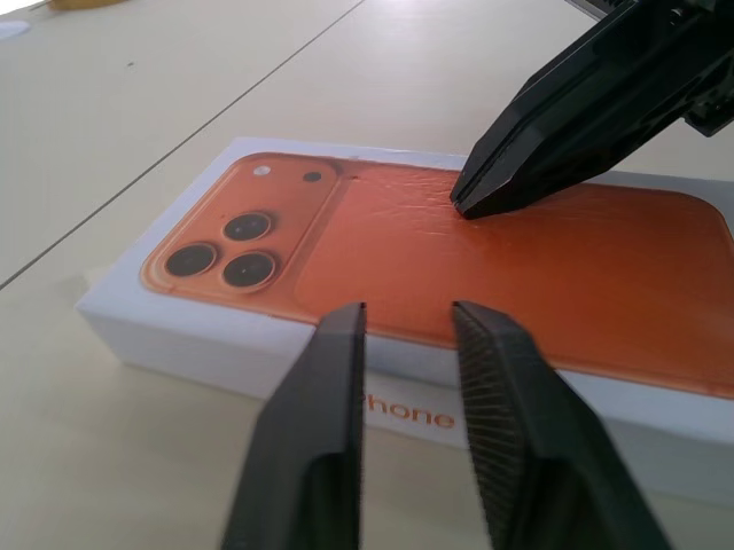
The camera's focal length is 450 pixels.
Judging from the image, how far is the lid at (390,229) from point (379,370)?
0.049 m
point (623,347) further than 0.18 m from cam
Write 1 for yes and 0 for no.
0
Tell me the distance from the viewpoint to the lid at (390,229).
0.138 m
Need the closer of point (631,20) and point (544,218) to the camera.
point (631,20)
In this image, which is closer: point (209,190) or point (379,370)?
point (379,370)
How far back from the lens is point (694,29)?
0.104 m
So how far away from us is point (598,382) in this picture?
0.096 m
